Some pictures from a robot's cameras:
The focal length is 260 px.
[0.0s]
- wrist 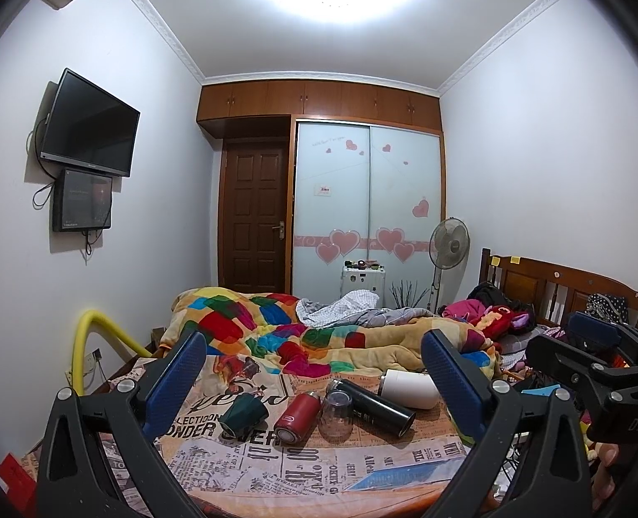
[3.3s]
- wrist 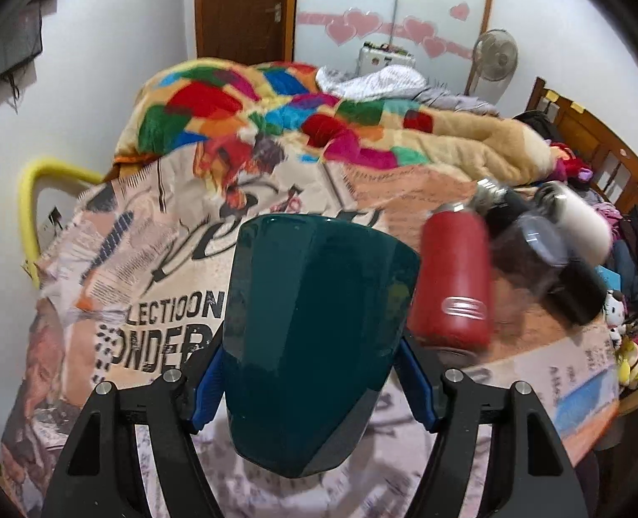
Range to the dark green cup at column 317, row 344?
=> 0.071 m
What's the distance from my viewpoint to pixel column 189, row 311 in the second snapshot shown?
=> 0.184 m
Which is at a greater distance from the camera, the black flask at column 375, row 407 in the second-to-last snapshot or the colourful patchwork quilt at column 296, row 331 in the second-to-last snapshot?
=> the colourful patchwork quilt
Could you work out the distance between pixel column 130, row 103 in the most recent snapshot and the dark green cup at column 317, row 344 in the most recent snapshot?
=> 1.868 m
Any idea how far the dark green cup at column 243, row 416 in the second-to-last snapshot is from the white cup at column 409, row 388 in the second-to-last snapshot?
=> 0.349 m
